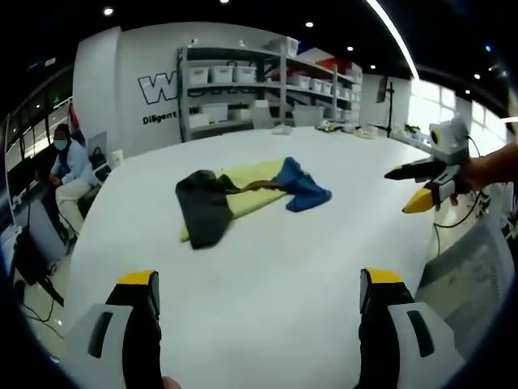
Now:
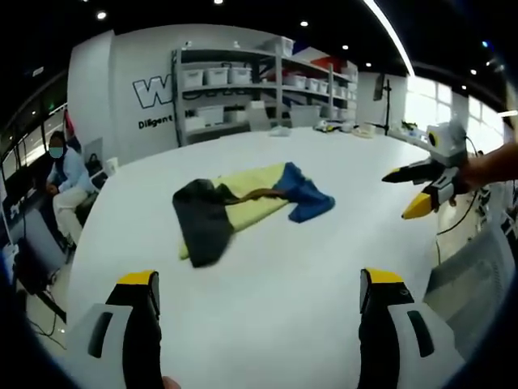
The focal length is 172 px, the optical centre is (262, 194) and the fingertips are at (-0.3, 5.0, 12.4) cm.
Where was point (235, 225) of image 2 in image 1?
[235, 212]
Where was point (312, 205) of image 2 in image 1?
[309, 197]
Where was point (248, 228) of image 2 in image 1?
[247, 215]
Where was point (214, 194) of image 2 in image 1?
[216, 184]
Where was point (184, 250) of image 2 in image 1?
[184, 233]
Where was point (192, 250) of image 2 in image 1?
[192, 233]
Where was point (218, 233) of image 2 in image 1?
[218, 219]
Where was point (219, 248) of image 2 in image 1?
[219, 232]
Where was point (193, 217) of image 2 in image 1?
[195, 204]
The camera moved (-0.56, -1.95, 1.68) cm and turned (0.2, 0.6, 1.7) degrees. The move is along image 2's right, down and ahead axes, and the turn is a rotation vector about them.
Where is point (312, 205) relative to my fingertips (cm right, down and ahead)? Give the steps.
Same point in image 1: (309, 197)
Lens distortion: small
Without the rotation = (309, 197) rotated by (-0.2, -0.6, -1.7) degrees = (307, 196)
Shift in y = 196 - 205 = -9 px, too small to triangulate
Depth ≈ 36.2 cm
Right of the camera ≈ 10.9 cm
Down from the camera ≈ 2.4 cm
Offset = (right, down, depth) - fingertips = (10.9, 2.4, 36.2) - (-0.3, 5.0, 12.4) = (11.2, -2.6, 23.8) cm
If I closed now, would that point be between the fingertips? no
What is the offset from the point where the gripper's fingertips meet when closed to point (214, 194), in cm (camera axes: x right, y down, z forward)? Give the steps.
Same point in image 1: (216, 184)
Lens distortion: small
Without the rotation = (216, 184) rotated by (-0.2, -0.6, -1.7) degrees = (214, 186)
Shift in y = 186 - 194 = -8 px, too small to triangulate
Depth ≈ 36.5 cm
Right of the camera ≈ -10.3 cm
Down from the camera ≈ 0.2 cm
Offset = (right, down, depth) - fingertips = (-10.3, 0.2, 36.5) - (-0.3, 5.0, 12.4) = (-10.0, -4.8, 24.1) cm
If I closed now, would that point be between the fingertips? no
